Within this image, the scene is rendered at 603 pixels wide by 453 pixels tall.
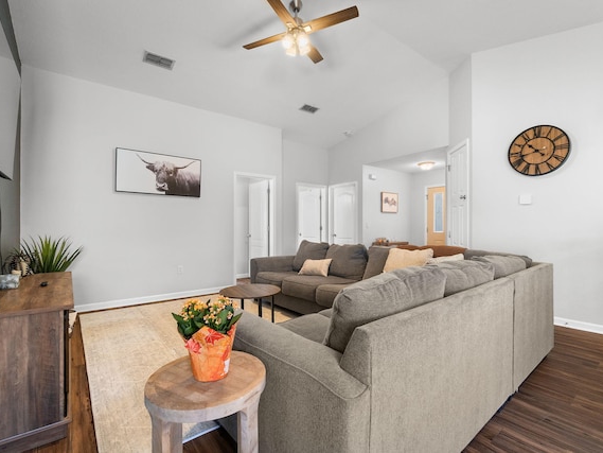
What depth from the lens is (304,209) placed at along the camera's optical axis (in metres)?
6.93

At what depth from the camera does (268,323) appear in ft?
4.72

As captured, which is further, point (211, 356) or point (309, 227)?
point (309, 227)

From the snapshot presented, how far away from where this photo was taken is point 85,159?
372 cm

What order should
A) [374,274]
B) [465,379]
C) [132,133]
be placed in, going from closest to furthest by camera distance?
[465,379], [374,274], [132,133]

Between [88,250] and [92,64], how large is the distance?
7.36 feet

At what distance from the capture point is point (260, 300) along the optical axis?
9.30 feet

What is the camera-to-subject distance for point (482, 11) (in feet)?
10.4

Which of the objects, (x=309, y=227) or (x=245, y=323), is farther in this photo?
(x=309, y=227)

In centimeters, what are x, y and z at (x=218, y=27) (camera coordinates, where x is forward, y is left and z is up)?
(321, 90, 215)

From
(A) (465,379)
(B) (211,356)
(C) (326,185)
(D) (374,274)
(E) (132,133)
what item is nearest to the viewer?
(B) (211,356)

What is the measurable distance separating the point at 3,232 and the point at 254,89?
336cm

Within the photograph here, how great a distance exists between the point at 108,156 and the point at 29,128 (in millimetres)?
810

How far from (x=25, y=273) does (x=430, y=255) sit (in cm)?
371

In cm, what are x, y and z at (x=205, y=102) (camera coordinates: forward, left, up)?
(447, 146, 187)

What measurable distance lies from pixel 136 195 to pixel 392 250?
135 inches

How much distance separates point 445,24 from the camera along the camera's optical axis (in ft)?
11.3

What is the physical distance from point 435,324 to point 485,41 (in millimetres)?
3940

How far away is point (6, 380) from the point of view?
143 cm

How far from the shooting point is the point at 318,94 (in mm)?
4738

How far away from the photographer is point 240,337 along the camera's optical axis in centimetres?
138

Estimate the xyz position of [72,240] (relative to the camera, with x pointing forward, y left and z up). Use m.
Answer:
(3.61, 2.81, -0.17)

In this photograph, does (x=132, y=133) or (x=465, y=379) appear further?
(x=132, y=133)
